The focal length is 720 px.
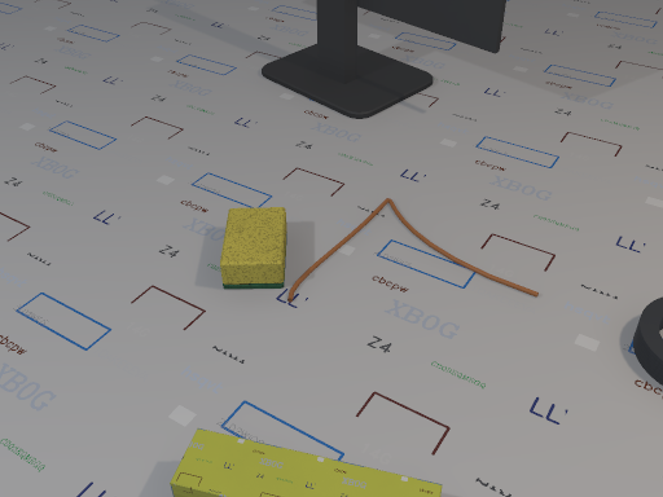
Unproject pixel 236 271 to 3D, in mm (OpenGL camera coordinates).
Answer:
(-91, -22, -687)

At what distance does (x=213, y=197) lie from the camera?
2.711 feet

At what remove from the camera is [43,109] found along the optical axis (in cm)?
100.2

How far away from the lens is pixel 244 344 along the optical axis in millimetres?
645

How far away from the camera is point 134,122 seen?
3.177 feet

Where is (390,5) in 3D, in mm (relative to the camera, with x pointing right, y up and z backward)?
(77, 317, -931)

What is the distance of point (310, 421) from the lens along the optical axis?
0.579 metres

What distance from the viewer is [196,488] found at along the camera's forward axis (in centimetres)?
48.8

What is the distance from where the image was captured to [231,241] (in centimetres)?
70.7

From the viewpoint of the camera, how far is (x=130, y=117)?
0.980 metres

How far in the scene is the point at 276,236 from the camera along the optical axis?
2.337 feet

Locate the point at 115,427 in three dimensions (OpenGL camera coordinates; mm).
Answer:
(-173, -144, -576)
